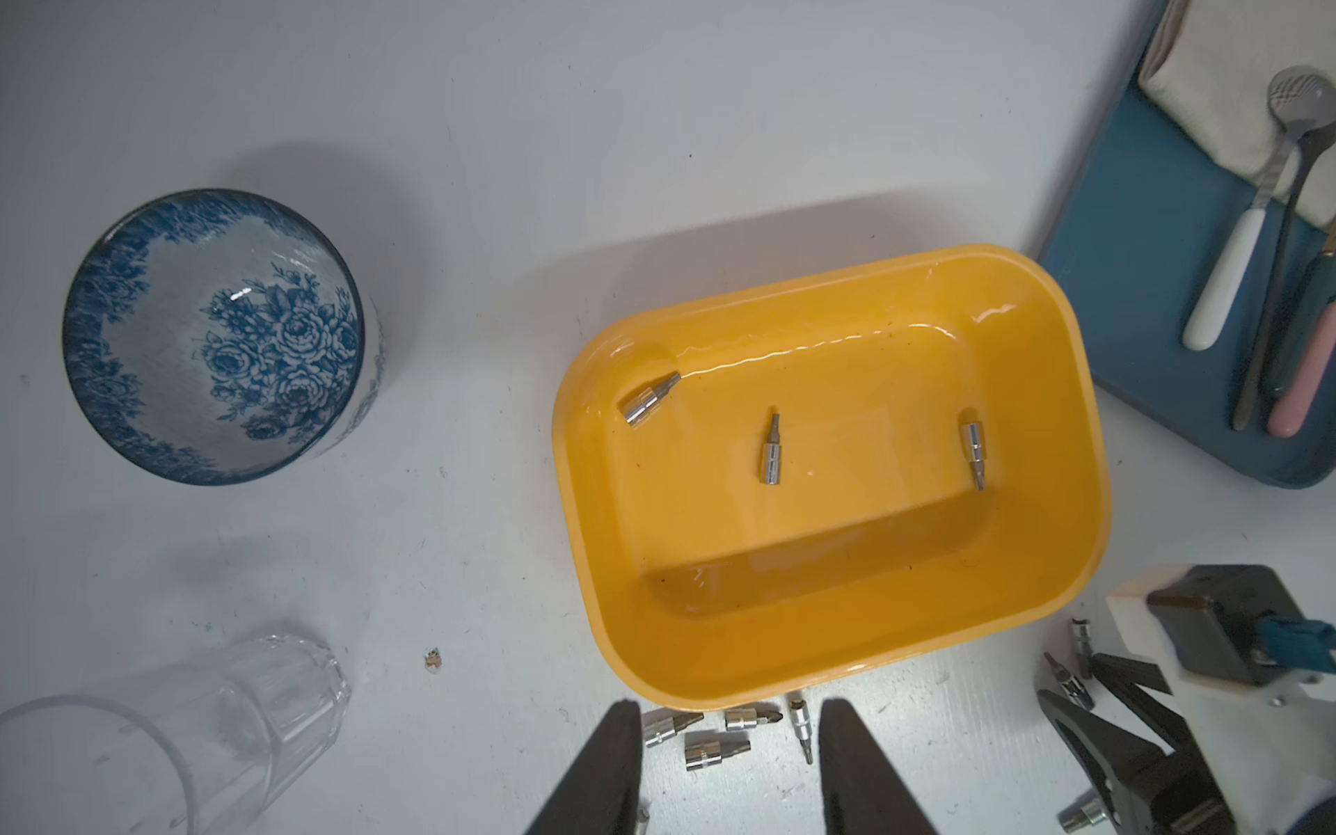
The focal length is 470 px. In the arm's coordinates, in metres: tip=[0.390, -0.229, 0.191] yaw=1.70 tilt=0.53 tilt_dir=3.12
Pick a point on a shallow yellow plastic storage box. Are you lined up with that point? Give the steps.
Shallow yellow plastic storage box: pixel (868, 406)
Where the gripper would land: (661, 545)
Error right in the picture ≈ 0.123 m
Error up in the picture ≈ 0.075 m
Picture right, in the arm's axes = (cos(yaw), sin(yaw)) = (cos(1.70), sin(1.70)) = (-0.129, 0.992)
Picture up, in the arm's axes = (-sin(yaw), cos(yaw)) = (-0.992, -0.129)
Move = error right × picture right + error up × picture up = 0.123 × (-0.129, 0.992) + 0.075 × (-0.992, -0.129) = (-0.090, 0.112) m
New position = tip + move = (0.390, -0.229) + (-0.090, 0.112) = (0.300, -0.117) m
Length of the move = √((-0.090)² + 0.112²) = 0.144 m
Lined up (within 0.02 m)? 0.144 ≥ 0.02, so no
